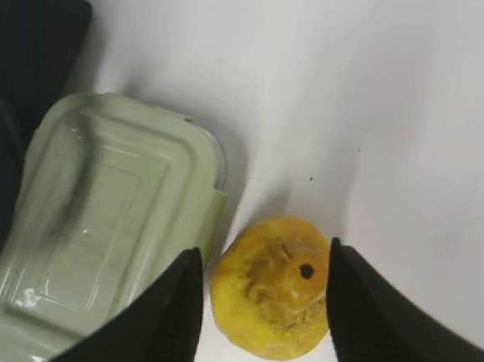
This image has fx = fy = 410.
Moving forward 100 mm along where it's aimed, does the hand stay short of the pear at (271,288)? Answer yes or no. no
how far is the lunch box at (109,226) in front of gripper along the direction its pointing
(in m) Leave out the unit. 0.083
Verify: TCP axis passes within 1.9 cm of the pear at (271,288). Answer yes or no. no
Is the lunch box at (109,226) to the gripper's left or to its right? left
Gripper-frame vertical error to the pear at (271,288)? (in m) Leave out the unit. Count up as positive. -0.041
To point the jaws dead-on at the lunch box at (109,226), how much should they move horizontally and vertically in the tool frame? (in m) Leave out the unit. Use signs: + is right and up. -0.077, -0.031
